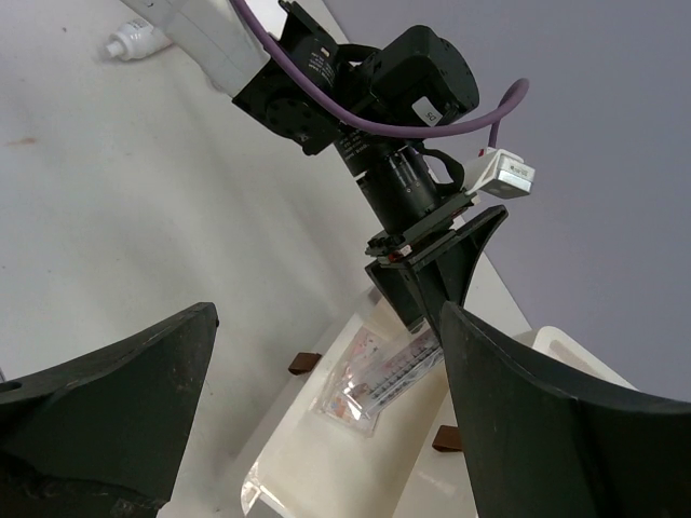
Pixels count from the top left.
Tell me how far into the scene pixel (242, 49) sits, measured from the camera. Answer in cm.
Around 28 cm.
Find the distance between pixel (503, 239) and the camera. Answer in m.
It's roughly 0.75 m from the lens.
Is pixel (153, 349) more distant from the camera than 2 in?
yes
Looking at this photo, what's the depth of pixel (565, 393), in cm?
The depth is 7 cm.
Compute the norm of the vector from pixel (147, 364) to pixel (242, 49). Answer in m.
0.24 m or so.
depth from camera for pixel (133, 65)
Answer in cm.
I'd say 58 cm.
